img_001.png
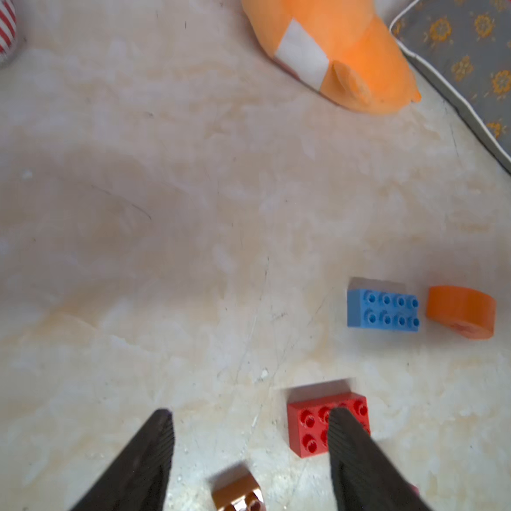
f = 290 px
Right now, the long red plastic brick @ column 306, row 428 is 15 centimetres from the gripper tips.
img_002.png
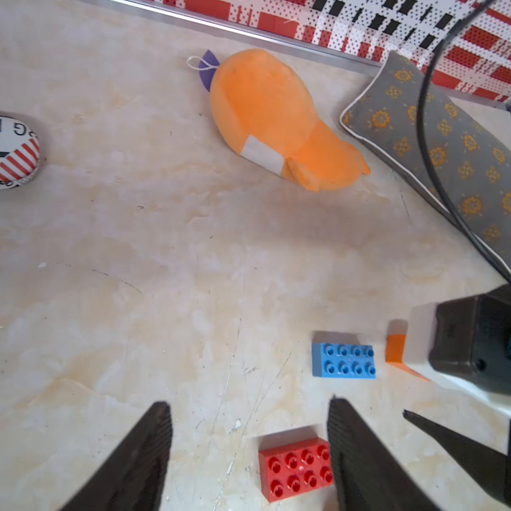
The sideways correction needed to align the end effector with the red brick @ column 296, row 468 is 4 centimetres right.
